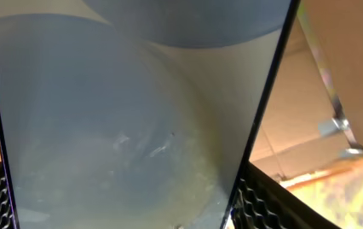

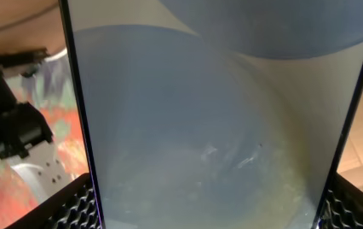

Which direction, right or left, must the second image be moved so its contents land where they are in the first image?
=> Left
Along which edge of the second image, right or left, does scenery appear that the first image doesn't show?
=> Left
